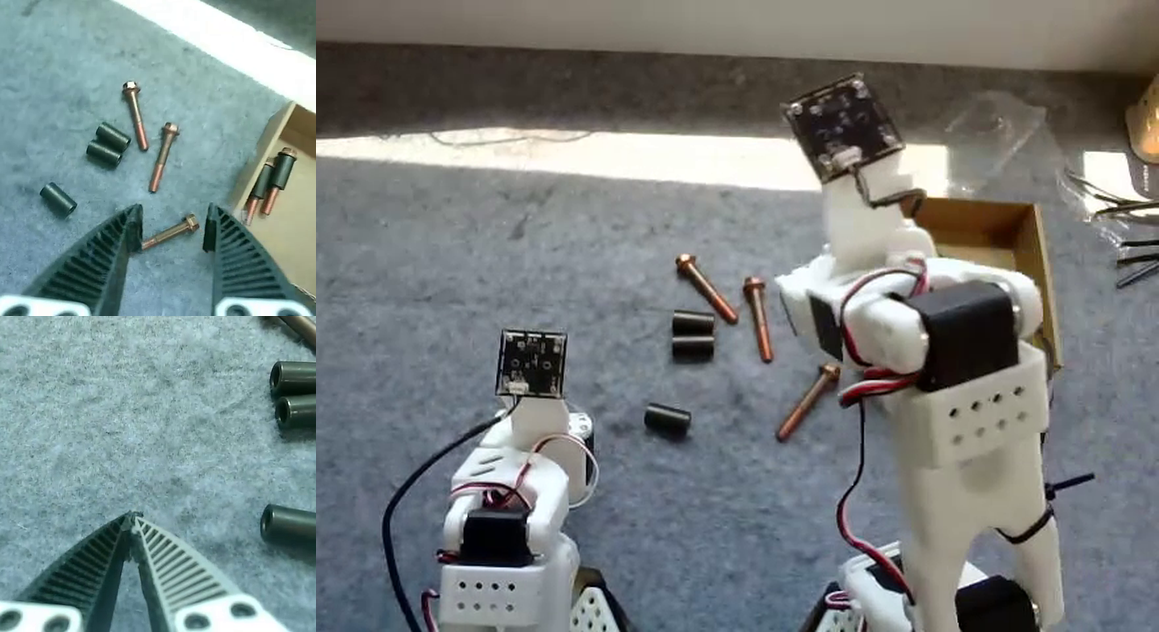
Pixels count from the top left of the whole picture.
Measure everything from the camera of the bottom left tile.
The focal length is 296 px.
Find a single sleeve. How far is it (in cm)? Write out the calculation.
Position in the image: (302, 527)
Opposite edges: (300, 546), (307, 511)
Size in the image = sqrt((307 - 300)**2 + (546 - 511)**2) = 36 px
Physical size ~ 1.7 cm
Distance = focal length * physical size / size in the image = 296 * 1.7 / 36 = 14.0 cm
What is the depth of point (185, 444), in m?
0.17
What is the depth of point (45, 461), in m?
0.17
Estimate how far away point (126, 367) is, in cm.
18.5
